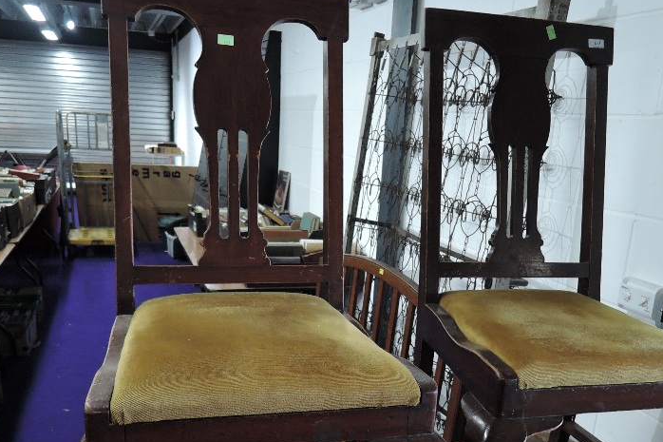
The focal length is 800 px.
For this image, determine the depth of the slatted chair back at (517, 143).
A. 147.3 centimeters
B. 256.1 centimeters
A
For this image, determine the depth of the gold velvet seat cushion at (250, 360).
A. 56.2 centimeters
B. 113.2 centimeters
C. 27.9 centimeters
B
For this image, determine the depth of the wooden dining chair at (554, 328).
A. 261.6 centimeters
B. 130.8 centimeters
B
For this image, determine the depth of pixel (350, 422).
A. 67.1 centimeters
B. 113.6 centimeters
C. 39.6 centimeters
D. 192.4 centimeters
B
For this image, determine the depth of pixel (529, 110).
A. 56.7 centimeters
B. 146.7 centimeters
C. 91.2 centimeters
B
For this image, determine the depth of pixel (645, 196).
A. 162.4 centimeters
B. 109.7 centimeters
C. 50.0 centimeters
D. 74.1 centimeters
A
